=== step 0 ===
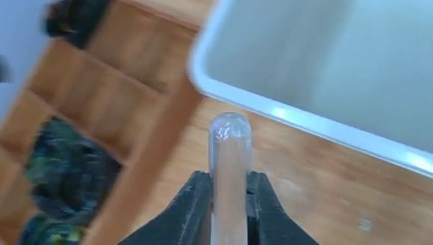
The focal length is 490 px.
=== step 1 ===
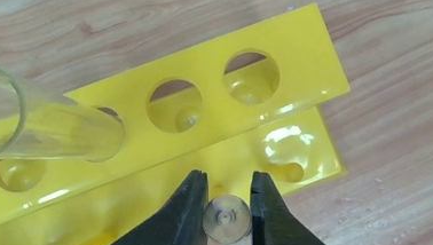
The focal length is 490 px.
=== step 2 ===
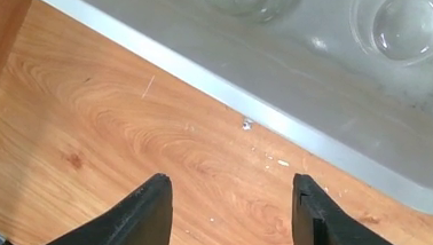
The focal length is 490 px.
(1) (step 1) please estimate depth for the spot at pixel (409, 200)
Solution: 273 millimetres.
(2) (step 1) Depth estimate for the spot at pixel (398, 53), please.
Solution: 281 millimetres.
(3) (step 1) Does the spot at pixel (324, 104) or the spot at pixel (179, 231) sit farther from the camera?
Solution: The spot at pixel (324, 104).
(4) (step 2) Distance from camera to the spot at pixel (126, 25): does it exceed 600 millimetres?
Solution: No.
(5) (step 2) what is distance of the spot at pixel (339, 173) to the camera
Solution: 361 millimetres.
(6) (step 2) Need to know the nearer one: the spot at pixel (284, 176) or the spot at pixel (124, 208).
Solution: The spot at pixel (124, 208).
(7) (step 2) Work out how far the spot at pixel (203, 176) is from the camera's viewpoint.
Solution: 408 millimetres.
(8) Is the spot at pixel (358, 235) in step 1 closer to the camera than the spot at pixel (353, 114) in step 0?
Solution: Yes.
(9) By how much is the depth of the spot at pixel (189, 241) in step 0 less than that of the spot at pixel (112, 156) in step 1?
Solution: 98 millimetres.
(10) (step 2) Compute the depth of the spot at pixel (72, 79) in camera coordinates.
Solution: 456 millimetres.
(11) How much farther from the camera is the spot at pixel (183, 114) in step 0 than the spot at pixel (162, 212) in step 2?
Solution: 442 millimetres.
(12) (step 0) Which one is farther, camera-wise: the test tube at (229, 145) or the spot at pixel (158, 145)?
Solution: The spot at pixel (158, 145).
